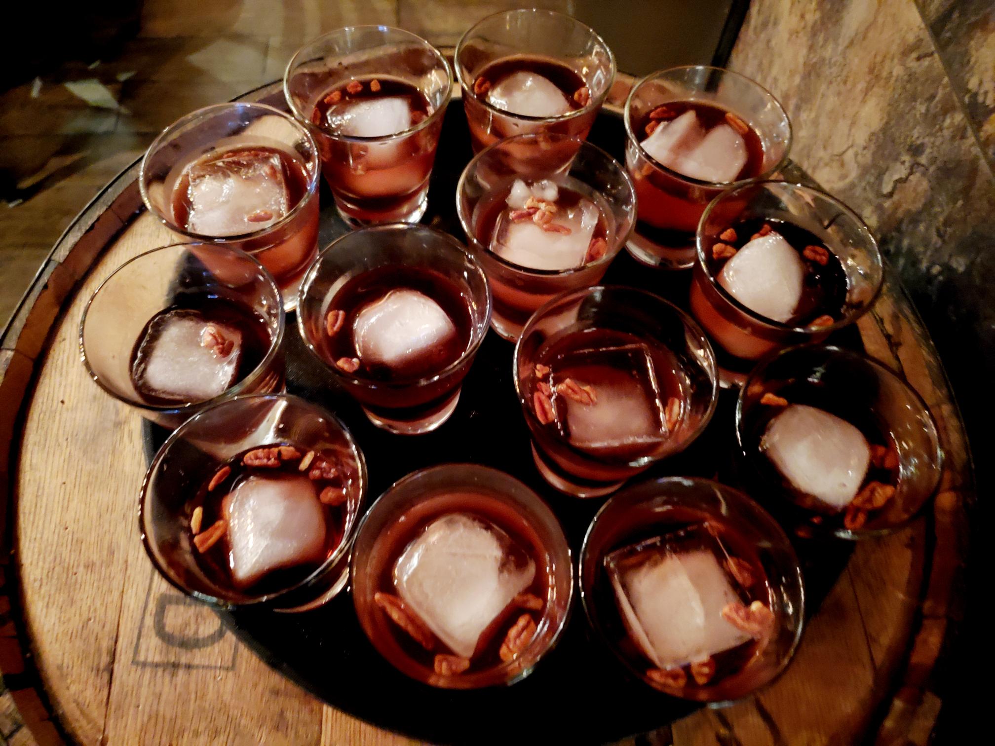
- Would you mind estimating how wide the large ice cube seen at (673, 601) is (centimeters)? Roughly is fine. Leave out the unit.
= 5
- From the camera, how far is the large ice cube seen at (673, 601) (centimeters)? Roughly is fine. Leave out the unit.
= 30
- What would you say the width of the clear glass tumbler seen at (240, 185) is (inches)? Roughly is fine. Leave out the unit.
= 4
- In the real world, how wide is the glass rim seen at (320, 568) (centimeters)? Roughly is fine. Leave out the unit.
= 9
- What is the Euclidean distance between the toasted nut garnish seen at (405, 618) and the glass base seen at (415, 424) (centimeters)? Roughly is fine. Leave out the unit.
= 9
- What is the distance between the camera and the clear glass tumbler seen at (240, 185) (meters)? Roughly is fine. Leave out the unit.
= 0.38
